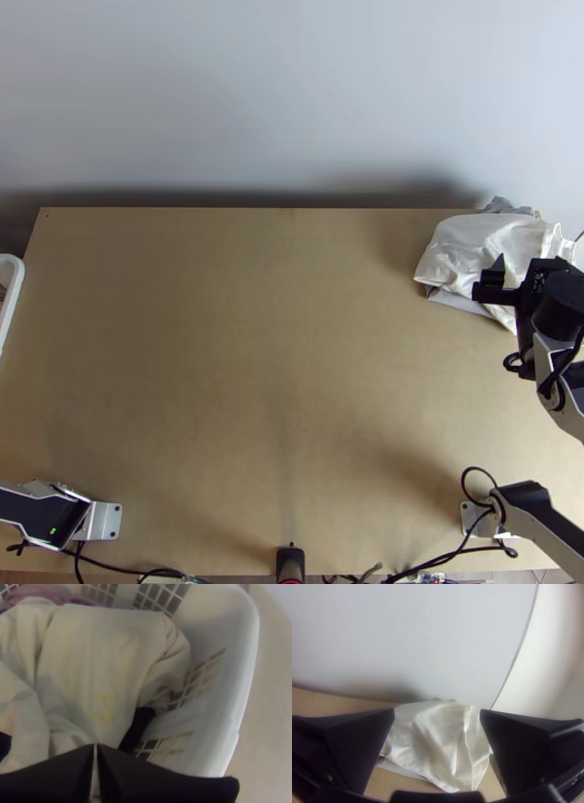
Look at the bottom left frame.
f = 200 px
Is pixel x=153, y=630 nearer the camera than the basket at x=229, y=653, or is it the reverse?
The basket at x=229, y=653.
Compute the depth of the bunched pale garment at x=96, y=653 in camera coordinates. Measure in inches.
9.9 in.
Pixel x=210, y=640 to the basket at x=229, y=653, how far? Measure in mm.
78 mm.
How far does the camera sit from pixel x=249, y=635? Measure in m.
0.214 m.
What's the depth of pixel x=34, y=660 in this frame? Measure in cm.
23.4 cm.
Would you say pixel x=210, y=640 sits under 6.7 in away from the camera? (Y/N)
N.
